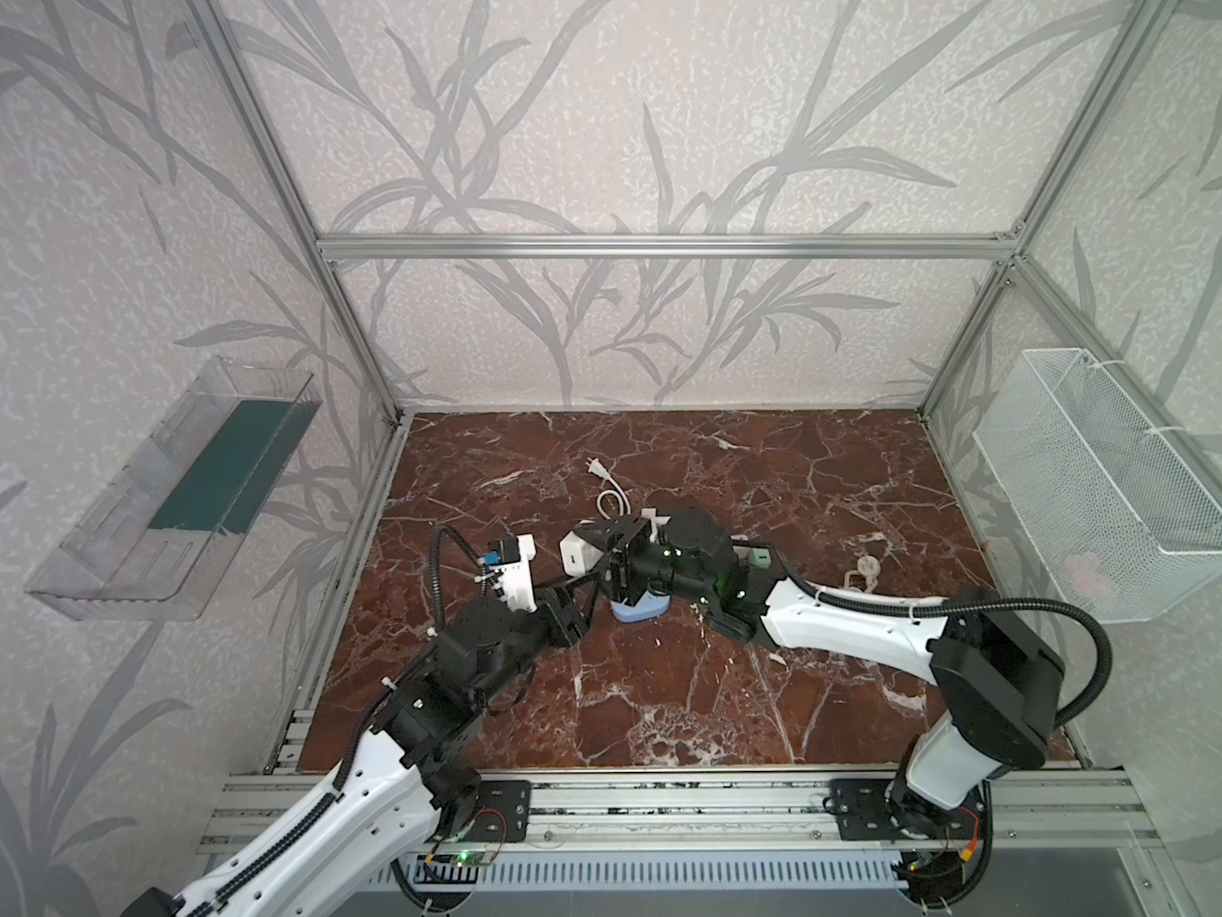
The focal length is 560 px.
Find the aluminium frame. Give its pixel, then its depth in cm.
(782, 811), 76.8 cm
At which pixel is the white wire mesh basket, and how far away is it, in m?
(1141, 546), 0.615 m
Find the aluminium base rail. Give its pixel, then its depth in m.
(583, 811), 0.767 m
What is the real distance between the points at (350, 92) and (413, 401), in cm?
61.2
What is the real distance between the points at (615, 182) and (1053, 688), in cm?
86.4
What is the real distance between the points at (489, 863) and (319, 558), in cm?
59.0
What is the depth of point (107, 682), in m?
0.609
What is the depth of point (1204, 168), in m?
0.680
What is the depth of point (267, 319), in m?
0.875
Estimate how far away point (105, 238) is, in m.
0.605
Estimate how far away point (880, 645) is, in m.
0.515
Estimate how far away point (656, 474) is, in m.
1.136
